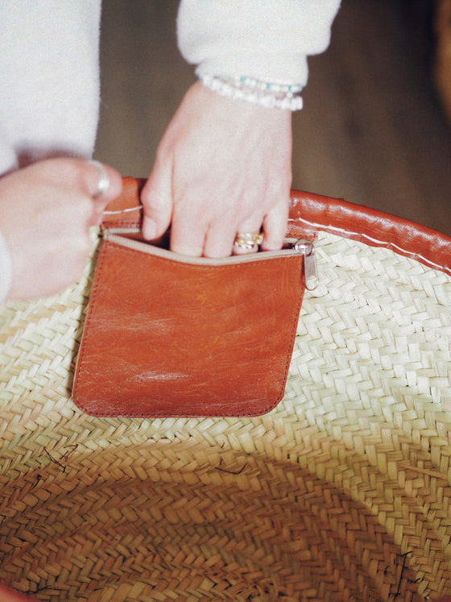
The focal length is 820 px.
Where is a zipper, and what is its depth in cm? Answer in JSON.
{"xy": [224, 260], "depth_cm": 54.5}
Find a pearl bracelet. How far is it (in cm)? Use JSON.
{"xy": [256, 91], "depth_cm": 47.0}
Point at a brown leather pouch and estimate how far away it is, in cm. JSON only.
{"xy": [185, 326], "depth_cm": 59.4}
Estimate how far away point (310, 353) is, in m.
0.694
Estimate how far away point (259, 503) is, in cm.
71.8
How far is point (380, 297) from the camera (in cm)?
64.6
